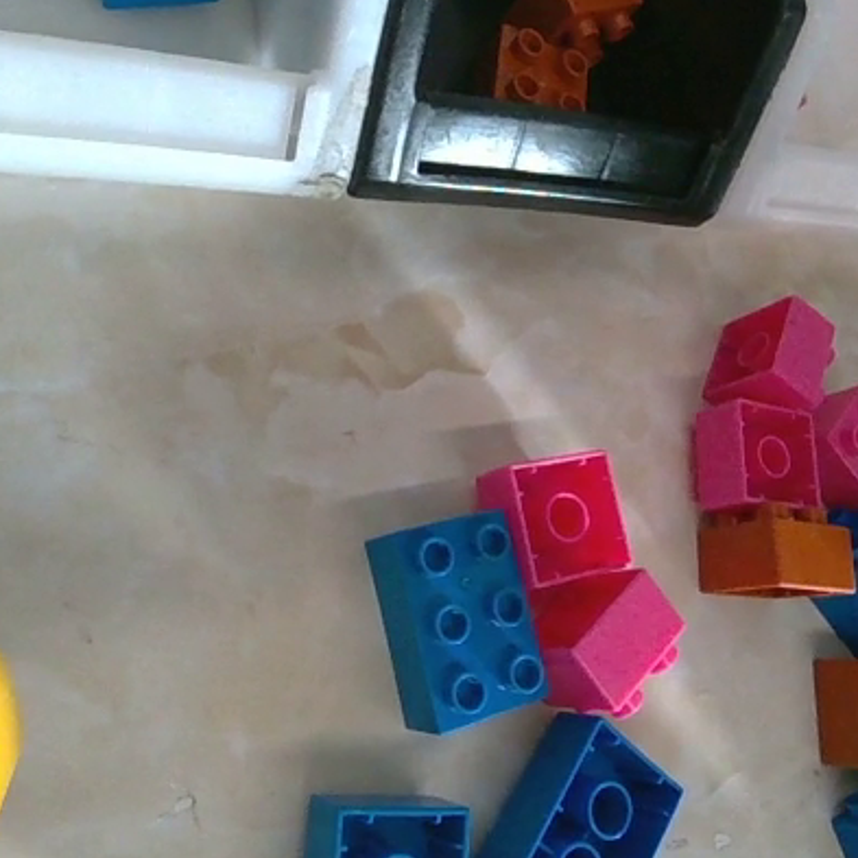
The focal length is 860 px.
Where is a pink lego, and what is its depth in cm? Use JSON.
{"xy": [773, 354], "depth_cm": 26.3}
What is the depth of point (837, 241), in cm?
34.0
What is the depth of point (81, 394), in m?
0.201
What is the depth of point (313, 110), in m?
0.198
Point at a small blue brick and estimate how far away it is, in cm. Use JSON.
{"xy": [376, 848], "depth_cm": 18.3}
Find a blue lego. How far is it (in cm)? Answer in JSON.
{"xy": [463, 645], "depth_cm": 20.4}
